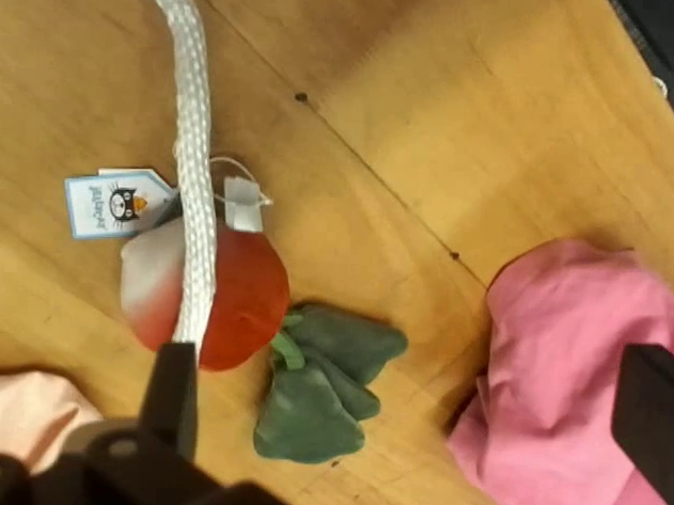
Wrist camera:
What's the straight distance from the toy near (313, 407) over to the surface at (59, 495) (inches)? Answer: ~13.1in
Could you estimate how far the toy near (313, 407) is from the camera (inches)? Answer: ~17.2in
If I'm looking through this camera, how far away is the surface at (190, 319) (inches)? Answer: ~13.5in
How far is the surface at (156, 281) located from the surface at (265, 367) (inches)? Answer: ~5.2in
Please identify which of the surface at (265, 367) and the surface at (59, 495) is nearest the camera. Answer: The surface at (59, 495)
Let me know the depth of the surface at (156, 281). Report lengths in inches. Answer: ~13.8in
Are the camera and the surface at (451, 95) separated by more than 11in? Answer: Yes
